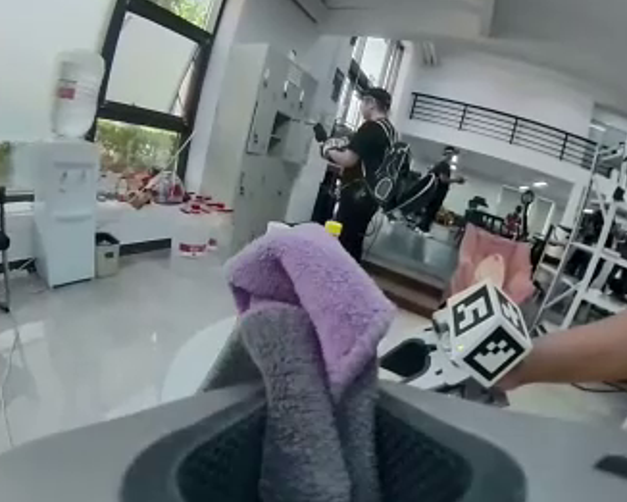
The vector from the cloth at pixel (312, 337) to the surface at (393, 37) has a length of 3.65m.
The vector from the surface at (56, 172) to the surface at (87, 404) has a length of 1.17m.
The vector from the surface at (64, 333) to the surface at (501, 137) has a length of 8.82m.
The vector from the surface at (299, 154) to the surface at (324, 10) has a length of 1.96m.
